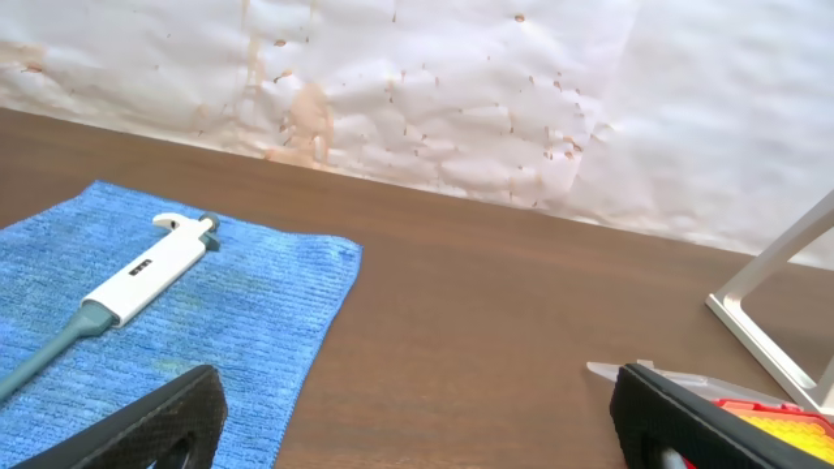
L/R of the pipette seen at <143, 271> w.r.t. gripper	Left.
the cloth seen at <261, 313> lateral offset	13.1 centimeters left.
